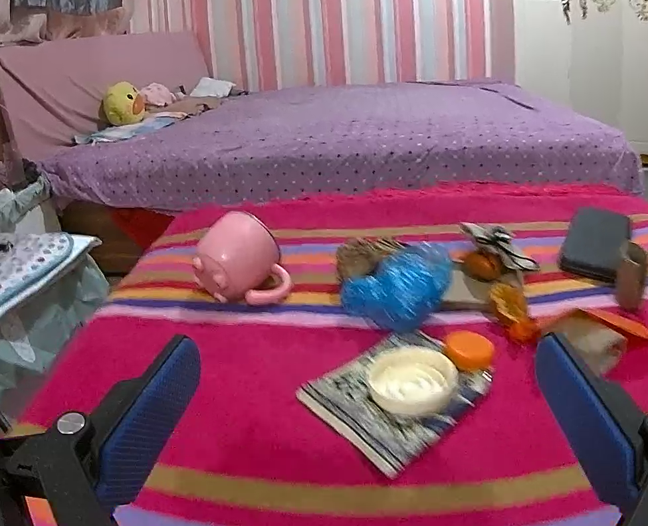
**Question:** Depth check: which is nearer the camera, point 364,523 or point 39,44?
**Answer:** point 364,523

**Question:** Depth check: which is nearer the camera, point 86,191 or point 355,402?
**Answer:** point 355,402

**Question:** Depth check: which is nearer the camera, point 333,341 or point 117,198?
**Answer:** point 333,341

**Question:** What depth would a depth sensor at the camera report for point 387,42, in feet? Just the number.
**Answer:** 8.6

**Question:** Estimate the distance that separates point 117,198 and point 333,341. I need it in feet. Just the number.
**Answer:** 3.9

**Question:** Tell me how far it is between point 86,191 and point 387,42. I need it in feet. Just the number.
**Answer:** 7.6

